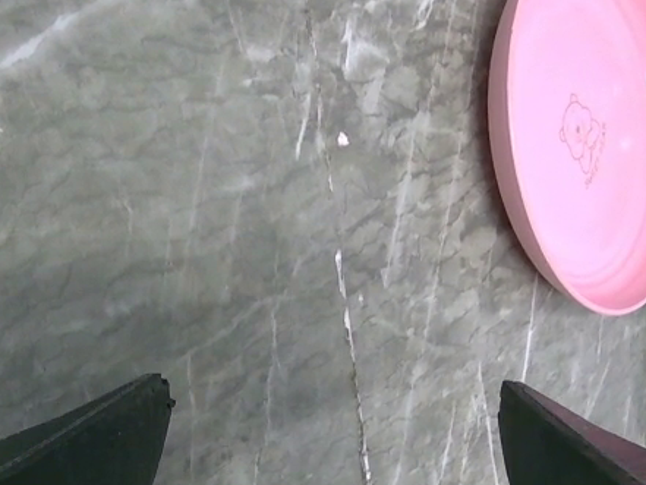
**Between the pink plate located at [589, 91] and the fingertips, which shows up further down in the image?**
In the image, the fingertips appear further down.

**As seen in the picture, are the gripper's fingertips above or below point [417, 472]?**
The gripper's fingertips appear above point [417, 472] in the picture.

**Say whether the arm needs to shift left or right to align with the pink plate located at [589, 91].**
Going by the photo, right.

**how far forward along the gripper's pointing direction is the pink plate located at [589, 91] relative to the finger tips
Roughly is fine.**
Something like 0.22 m.

